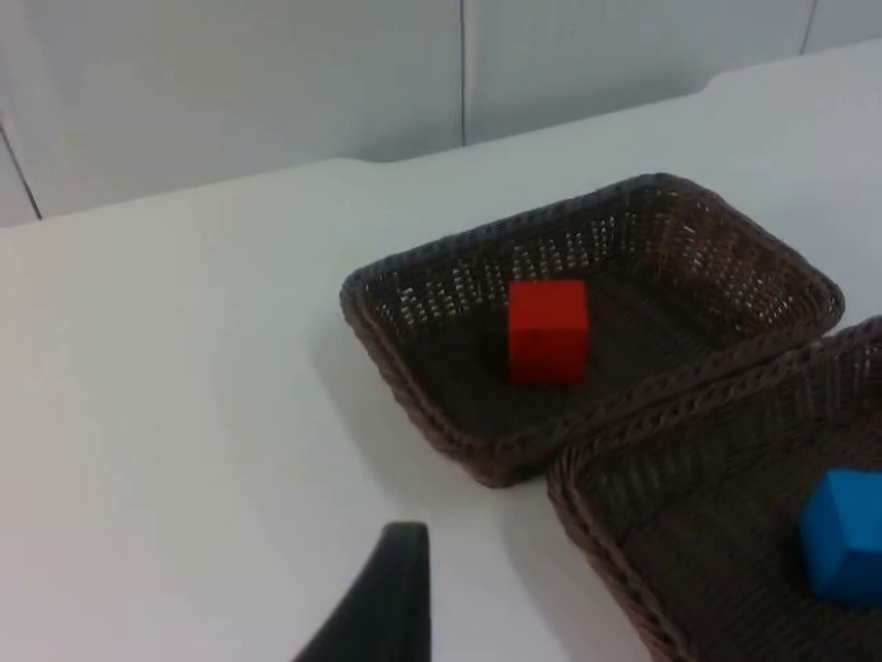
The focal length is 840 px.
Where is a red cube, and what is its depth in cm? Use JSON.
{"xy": [547, 327], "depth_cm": 52.2}
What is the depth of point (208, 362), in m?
0.60
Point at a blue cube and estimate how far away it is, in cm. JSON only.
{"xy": [842, 535], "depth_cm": 42.1}
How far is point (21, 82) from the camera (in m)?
0.66
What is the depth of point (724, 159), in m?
0.79
